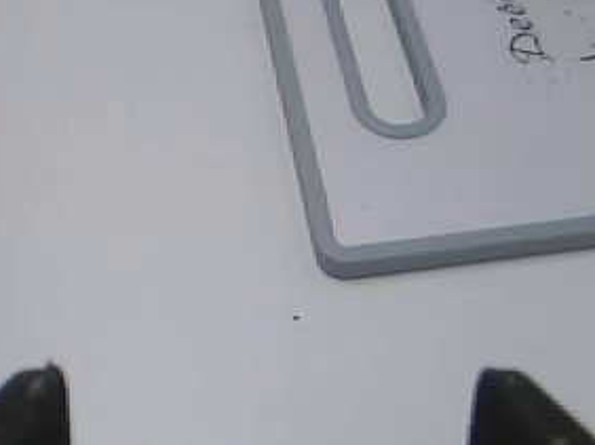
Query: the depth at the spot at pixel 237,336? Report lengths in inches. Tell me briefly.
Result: About 15.5 inches.
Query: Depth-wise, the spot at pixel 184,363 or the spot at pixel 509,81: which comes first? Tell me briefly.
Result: The spot at pixel 184,363 is the nearer one.
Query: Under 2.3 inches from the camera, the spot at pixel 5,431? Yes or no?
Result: no
